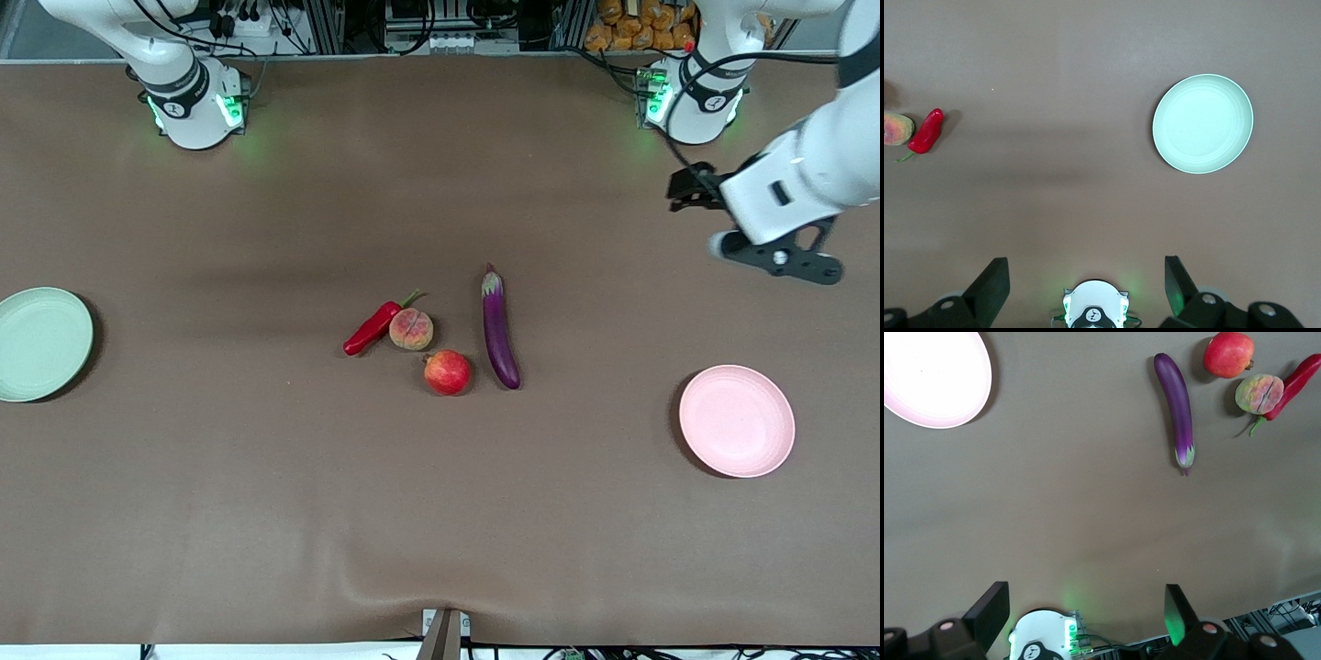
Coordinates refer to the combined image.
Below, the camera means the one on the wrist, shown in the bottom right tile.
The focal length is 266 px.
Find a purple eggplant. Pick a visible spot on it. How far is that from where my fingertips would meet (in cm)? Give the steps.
Where the fingertips would meet: pixel (1087, 599), depth ≈ 16.4 cm
Purple eggplant: pixel (1177, 406), depth ≈ 49.9 cm
Forward = object depth - fingertip depth = 49.9 - 16.4 = 33.5 cm
Right of the fingertips ≈ 14.8 cm
Down from the fingertips ≈ -23.7 cm
Distance = sqrt(forward^2 + right^2 + down^2) = sqrt(33.5^2 + 14.8^2 + (-23.7)^2) = 43.6 cm
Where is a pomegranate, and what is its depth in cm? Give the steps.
Location: (1229, 354)
Edges: (1207, 346), (1249, 363)
Size in the image = sqrt((1249 - 1207)^2 + (363 - 346)^2) = 45 px
True size ≈ 7.7 cm
Depth = focal length * true size / size in the image = 266 * 7.7 / 45 = 45.5 cm
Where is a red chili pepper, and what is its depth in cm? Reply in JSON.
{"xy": [1295, 384], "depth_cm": 49.8}
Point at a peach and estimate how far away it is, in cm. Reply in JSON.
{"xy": [1258, 392], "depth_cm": 48.0}
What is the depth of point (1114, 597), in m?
0.73
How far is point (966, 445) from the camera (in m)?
0.50
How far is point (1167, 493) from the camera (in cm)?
61.3
